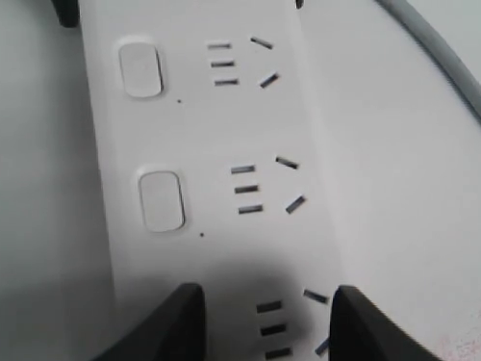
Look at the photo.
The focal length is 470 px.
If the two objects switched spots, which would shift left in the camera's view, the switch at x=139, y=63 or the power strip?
The power strip.
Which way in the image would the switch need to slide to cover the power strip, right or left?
Right.
